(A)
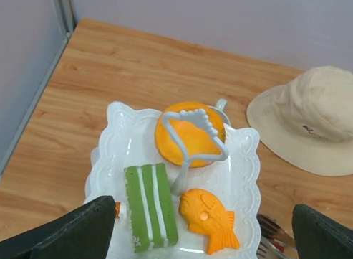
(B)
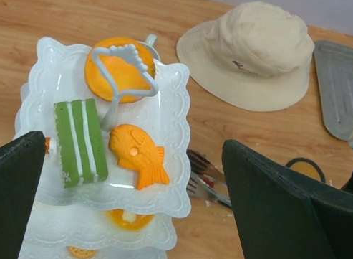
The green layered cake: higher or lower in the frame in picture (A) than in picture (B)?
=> lower
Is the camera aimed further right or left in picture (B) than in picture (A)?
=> right
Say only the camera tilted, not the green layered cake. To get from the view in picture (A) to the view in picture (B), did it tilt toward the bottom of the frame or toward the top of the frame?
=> toward the bottom of the frame
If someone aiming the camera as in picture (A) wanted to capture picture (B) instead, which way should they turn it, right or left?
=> right
